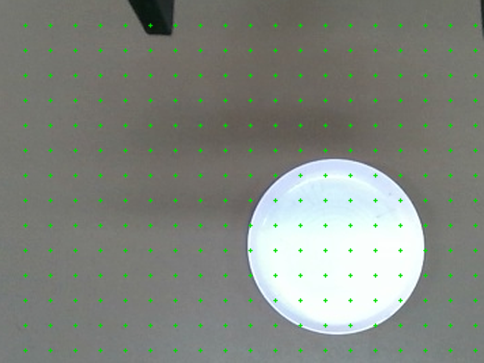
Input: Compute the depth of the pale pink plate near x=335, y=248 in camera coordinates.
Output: about 56.1 centimeters
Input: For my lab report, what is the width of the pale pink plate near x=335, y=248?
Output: about 18.7 centimeters
